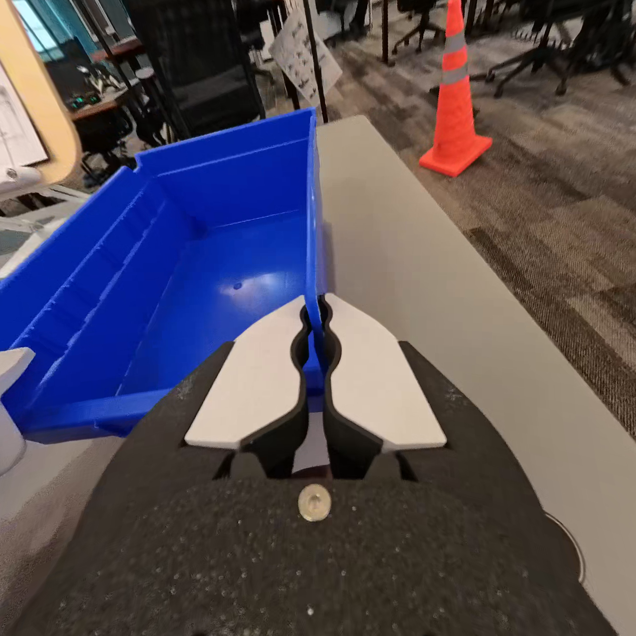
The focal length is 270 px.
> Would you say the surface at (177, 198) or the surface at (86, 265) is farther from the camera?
surface at (177, 198)
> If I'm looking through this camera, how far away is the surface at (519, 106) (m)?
1.92
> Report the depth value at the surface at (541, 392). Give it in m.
0.18
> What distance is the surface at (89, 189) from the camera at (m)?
2.87
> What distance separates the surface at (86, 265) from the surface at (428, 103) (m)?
2.99
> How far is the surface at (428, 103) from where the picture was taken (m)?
2.31
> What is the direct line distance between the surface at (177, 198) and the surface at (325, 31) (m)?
6.24
